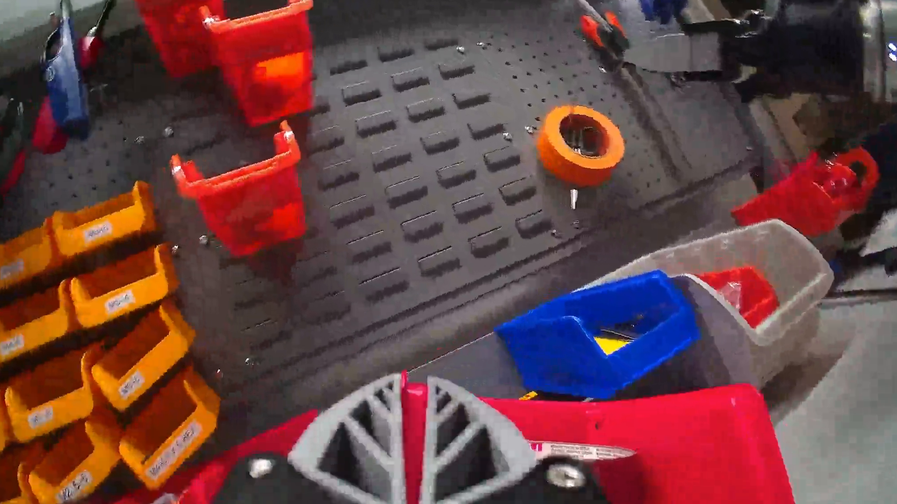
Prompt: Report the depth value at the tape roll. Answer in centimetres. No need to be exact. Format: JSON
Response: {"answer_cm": 54}

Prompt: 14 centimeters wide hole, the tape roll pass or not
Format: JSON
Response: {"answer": true}

